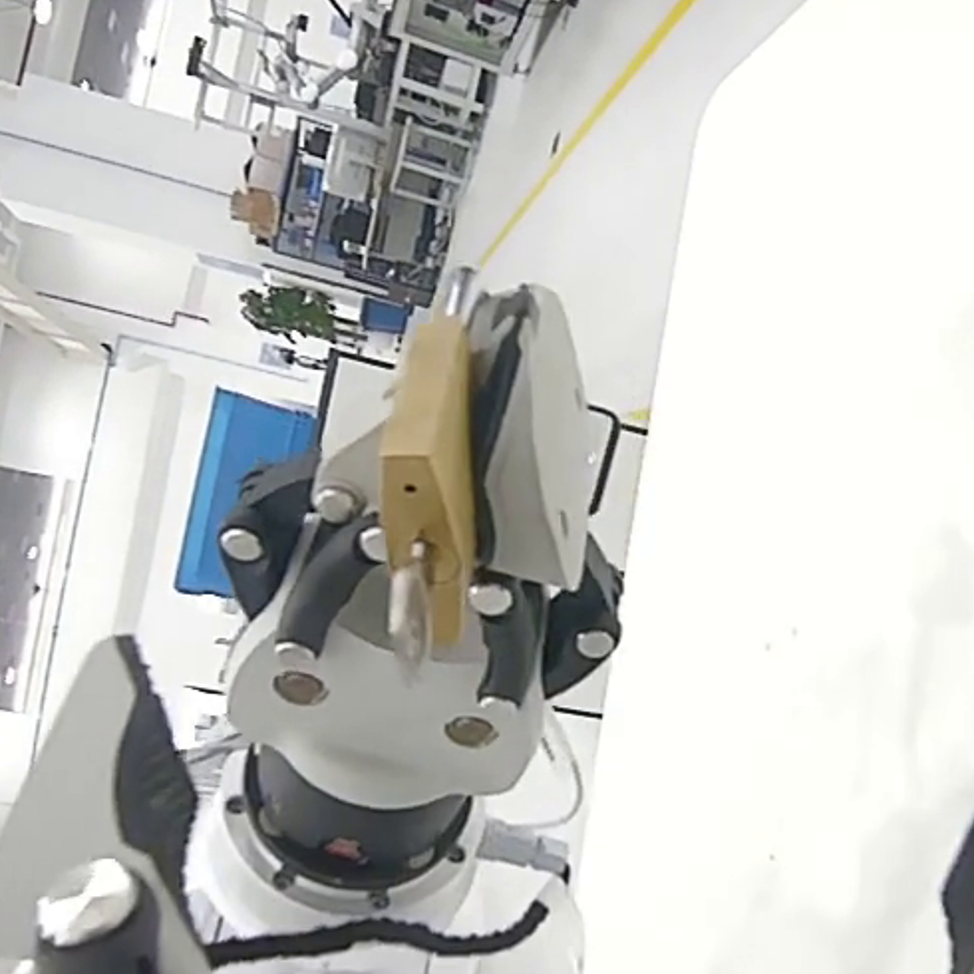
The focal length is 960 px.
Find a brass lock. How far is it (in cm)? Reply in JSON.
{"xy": [428, 468], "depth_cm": 14.1}
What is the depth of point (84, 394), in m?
5.81
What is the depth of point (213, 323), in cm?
590.0
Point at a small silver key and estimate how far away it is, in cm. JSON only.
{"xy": [408, 603], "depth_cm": 15.1}
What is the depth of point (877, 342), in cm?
39.0
